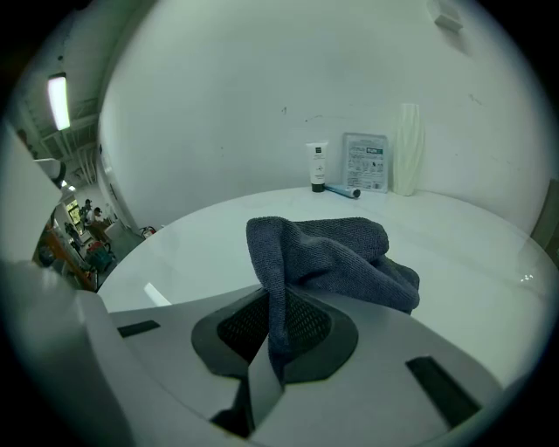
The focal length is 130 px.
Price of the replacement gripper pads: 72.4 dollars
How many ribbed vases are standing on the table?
There is one ribbed vase on the table.
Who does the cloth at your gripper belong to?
I can't tell from the photo.
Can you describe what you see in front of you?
I see a white round table against a pale wall, with a dark blue-grey cloth bunched up at my gripper. Towards the back of the table are a white tube with a dark cap, a small dark tube lying down, a printed packet and a pale ribbed vase. Off to the left, the room opens into a cluttered area with a bright ceiling light.
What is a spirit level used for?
A spirit level is used to check whether a surface is perfectly horizontal or vertical.
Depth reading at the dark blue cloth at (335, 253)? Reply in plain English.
The depth is 101 mm.
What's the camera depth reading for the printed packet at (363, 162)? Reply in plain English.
About 273 mm.
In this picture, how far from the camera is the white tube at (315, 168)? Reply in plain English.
About 280 mm from the camera.
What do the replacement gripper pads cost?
The replacement gripper pads cost 72.4 dollars.
